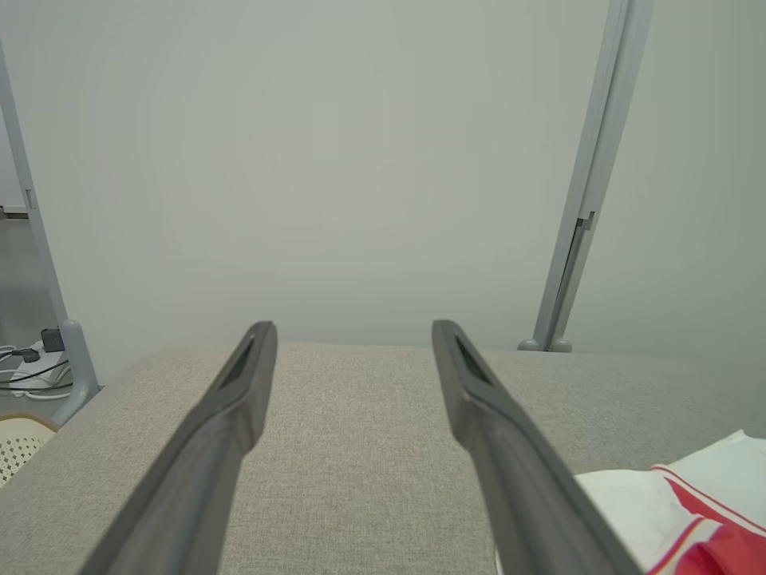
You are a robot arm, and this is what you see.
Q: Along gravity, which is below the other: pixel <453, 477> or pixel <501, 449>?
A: Pixel <453, 477>.
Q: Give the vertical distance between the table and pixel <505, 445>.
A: 18.5 centimeters.
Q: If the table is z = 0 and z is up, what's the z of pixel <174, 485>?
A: 18.6 centimeters.
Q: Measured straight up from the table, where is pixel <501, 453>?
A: 18.4 centimeters.
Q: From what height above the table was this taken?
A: 23.4 centimeters.
